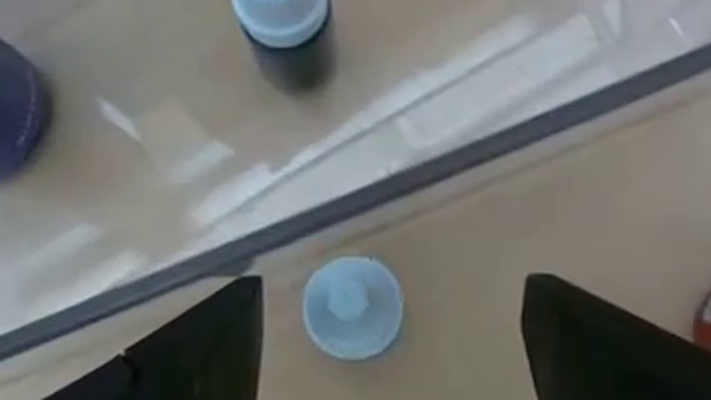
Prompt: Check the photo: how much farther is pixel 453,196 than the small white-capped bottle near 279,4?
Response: approximately 1.4 in

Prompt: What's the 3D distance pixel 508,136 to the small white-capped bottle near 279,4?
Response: approximately 2.6 in

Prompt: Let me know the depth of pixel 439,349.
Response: approximately 5.7 in

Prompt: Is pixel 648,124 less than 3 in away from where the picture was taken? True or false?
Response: false

